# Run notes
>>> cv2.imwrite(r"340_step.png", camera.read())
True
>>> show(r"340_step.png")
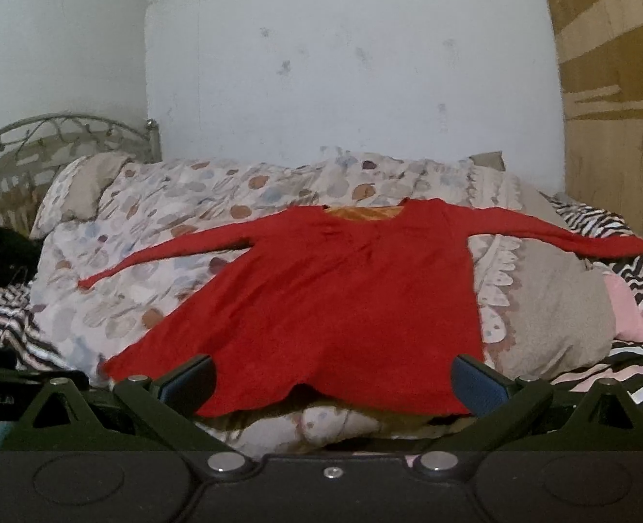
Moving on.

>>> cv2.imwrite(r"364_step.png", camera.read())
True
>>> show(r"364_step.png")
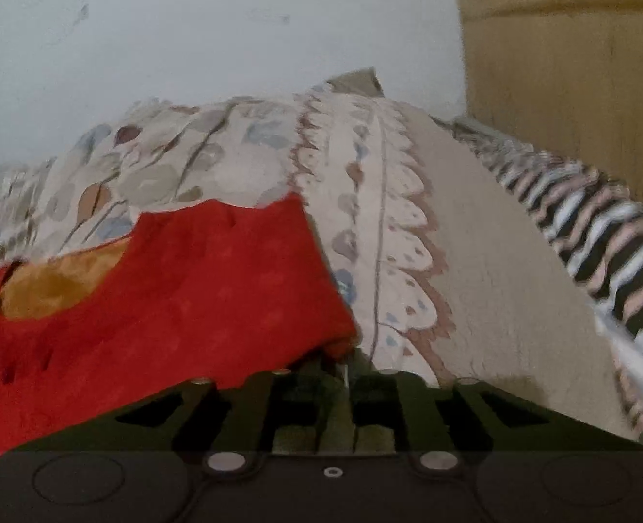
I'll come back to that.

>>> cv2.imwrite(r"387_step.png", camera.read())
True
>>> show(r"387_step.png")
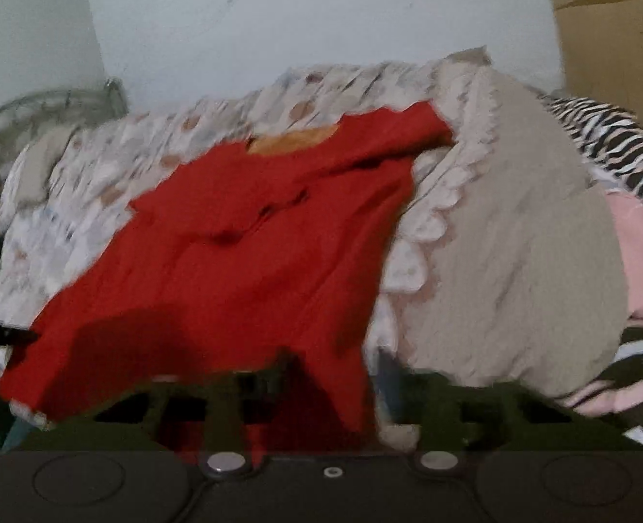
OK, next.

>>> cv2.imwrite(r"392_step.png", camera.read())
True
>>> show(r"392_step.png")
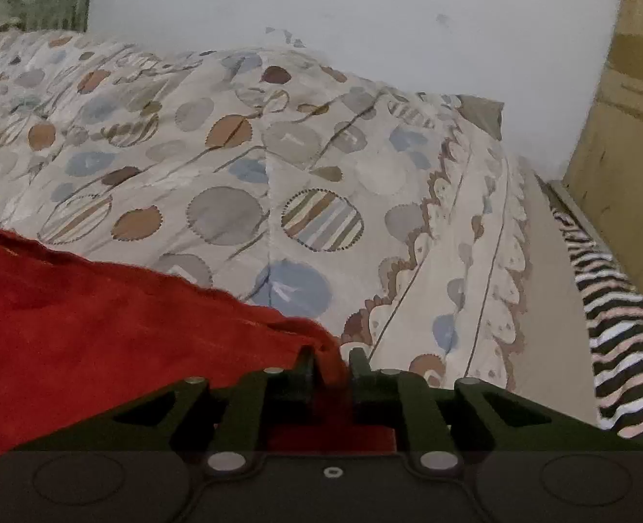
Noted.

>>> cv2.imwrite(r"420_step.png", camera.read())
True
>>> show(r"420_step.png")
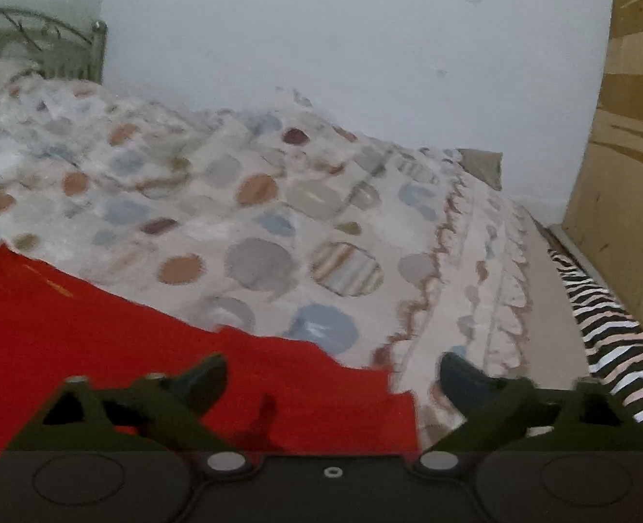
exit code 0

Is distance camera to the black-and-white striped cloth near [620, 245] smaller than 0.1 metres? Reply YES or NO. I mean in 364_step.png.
NO
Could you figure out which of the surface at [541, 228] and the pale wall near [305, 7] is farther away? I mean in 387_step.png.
the pale wall near [305, 7]
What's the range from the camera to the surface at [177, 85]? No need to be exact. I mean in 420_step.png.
1.42 metres
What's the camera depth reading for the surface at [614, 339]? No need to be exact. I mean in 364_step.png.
0.18 metres
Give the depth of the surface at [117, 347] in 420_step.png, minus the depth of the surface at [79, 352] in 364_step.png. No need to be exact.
0.04 metres
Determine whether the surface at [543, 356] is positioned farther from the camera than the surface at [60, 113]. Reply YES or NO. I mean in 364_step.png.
NO
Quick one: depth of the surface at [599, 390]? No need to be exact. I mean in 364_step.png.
0.14 metres
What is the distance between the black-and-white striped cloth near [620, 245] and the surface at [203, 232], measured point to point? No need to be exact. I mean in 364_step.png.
0.36 metres
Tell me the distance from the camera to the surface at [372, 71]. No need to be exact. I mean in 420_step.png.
1.19 metres
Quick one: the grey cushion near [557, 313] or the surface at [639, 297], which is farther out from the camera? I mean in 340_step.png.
the surface at [639, 297]
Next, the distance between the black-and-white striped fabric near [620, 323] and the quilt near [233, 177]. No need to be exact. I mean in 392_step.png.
0.49 metres
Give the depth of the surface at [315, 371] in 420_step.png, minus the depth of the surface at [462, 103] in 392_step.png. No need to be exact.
-0.66 metres
